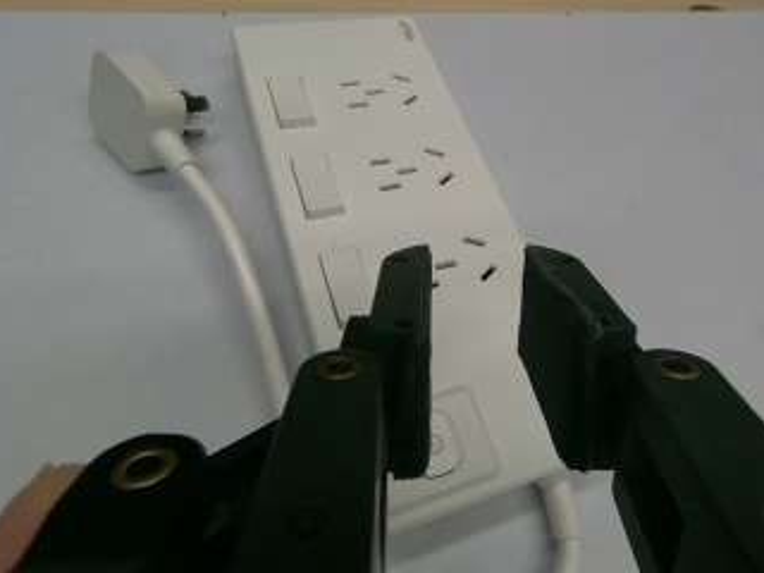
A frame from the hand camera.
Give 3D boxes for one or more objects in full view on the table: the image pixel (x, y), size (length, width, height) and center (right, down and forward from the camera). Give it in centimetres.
white power plug: [130, 101]; [4.5, 2.9, 3.7]; [-9.2, -6.3, 21.0] cm

